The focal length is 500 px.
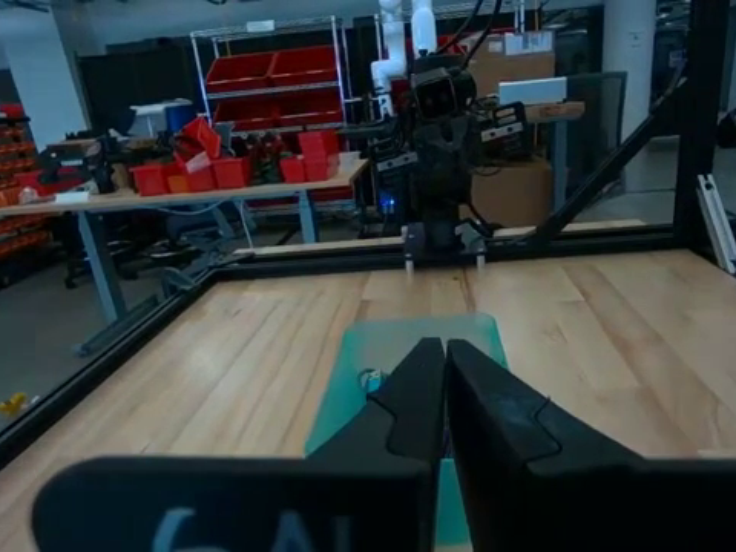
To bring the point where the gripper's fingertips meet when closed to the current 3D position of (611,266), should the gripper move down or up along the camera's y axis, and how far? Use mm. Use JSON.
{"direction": "up", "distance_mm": 34}

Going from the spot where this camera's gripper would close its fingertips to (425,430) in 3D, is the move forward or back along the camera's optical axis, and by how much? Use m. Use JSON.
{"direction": "back", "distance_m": 0.042}

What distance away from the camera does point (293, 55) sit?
13.400 feet

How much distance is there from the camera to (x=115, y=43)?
4.729 metres

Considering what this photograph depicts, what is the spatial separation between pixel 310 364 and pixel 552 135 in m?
2.098

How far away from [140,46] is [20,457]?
5079 millimetres

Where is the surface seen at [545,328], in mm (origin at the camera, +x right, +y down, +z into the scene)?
(190, 57, 517)

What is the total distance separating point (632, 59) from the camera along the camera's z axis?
4.225 m

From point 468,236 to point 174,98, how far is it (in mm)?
4539

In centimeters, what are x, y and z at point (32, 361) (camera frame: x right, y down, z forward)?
(-174.6, 44.6, 271.6)

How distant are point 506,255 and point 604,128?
2219 mm

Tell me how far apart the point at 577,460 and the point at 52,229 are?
16.891 feet

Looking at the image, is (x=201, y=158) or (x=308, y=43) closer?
(x=201, y=158)

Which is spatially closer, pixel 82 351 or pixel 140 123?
pixel 82 351

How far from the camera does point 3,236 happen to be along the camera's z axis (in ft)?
13.497

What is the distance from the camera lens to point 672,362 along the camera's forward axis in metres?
0.426

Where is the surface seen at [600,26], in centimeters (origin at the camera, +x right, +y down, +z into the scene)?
(208.4, -223.6, 428.9)

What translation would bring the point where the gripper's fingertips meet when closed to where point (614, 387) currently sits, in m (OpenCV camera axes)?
(0.191, 0.075, 0.297)

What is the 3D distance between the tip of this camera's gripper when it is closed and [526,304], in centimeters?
50.3

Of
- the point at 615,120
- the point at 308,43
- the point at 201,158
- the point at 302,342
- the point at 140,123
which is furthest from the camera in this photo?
the point at 308,43

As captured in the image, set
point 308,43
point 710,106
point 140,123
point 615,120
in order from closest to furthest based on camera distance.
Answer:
1. point 710,106
2. point 615,120
3. point 140,123
4. point 308,43

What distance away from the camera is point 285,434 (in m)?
0.404

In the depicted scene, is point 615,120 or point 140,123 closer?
point 615,120

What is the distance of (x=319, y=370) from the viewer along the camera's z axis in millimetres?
496

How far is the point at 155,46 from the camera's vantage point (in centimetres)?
456.0

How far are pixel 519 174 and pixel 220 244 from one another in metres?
2.151

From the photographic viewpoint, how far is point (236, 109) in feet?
13.727
